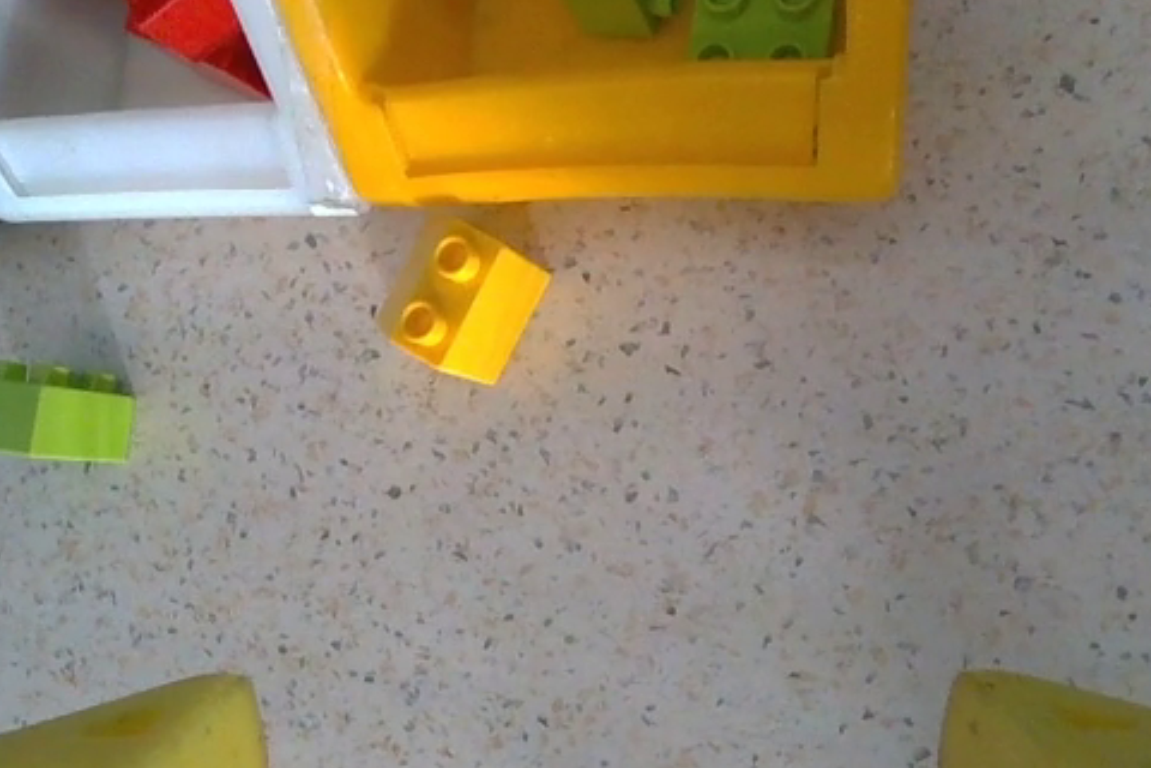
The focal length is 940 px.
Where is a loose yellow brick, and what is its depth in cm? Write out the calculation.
Location: (461, 301)
Opposite edges: (429, 363), (495, 237)
Apparent size = √((495 − 429)² + (363 − 237)²) = 142 px
Actual size ≈ 3.1 cm
Distance = focal length × actual size ÷ apparent size = 940 × 3.1 ÷ 142 = 20.5 cm
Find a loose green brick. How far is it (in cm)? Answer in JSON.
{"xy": [41, 414], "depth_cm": 24.3}
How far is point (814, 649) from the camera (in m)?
0.20
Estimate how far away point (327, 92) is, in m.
0.20
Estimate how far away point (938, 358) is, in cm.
20.0
